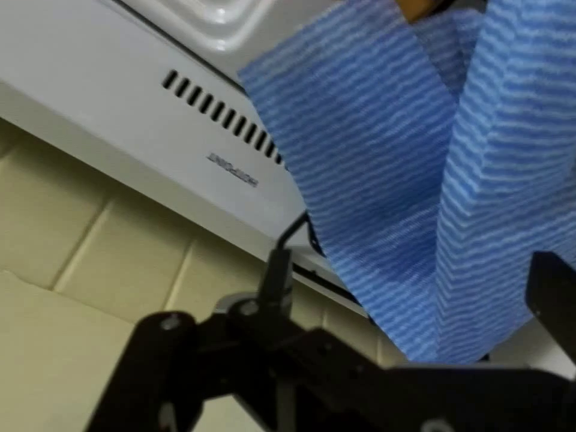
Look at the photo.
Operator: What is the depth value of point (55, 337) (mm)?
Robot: 309 mm
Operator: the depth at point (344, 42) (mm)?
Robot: 239 mm
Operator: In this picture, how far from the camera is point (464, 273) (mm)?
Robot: 240 mm
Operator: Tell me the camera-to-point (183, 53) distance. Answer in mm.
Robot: 375 mm
